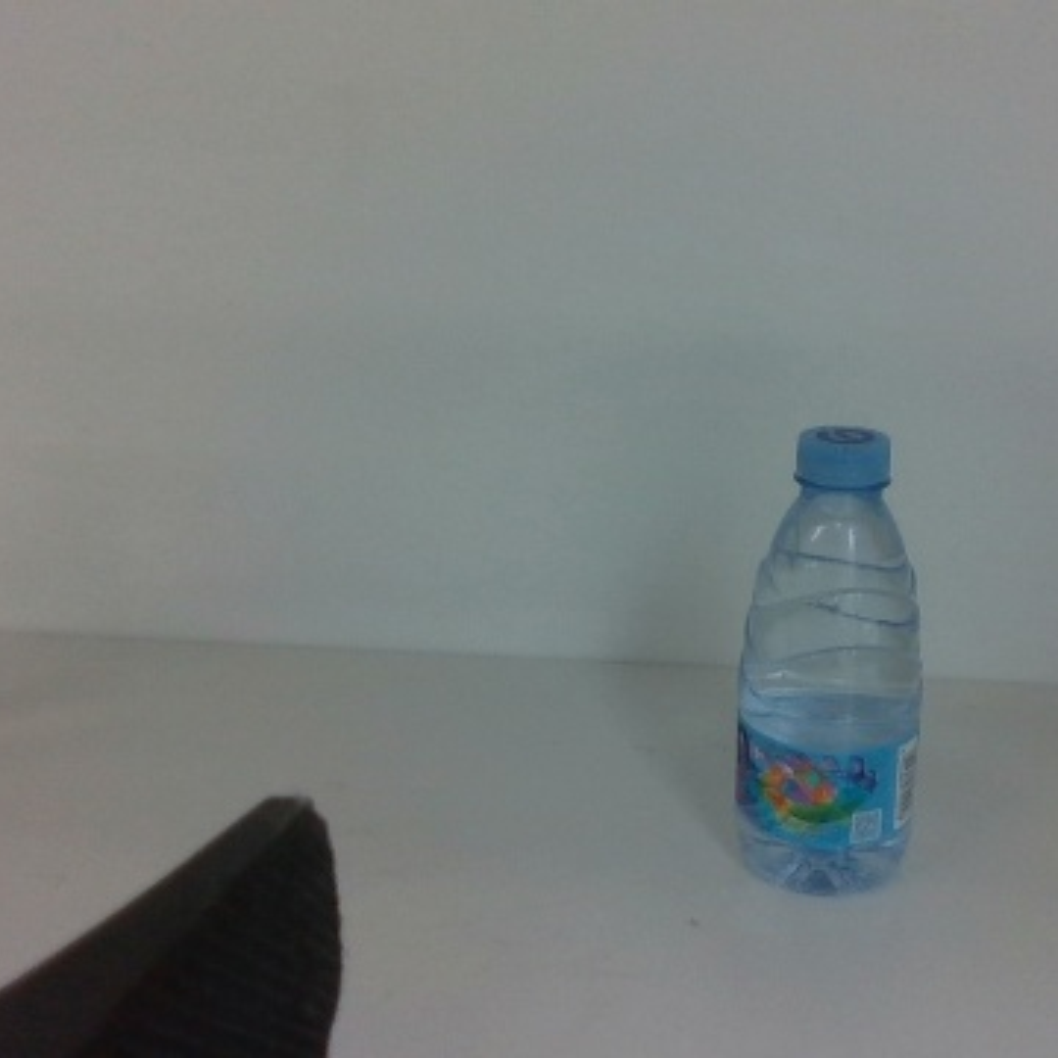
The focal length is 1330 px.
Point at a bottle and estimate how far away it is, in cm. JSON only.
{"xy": [830, 686], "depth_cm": 45.9}
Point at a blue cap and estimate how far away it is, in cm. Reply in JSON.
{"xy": [841, 454], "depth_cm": 43.8}
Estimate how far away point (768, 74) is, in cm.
58.4
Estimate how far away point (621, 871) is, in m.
0.499
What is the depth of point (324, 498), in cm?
66.9
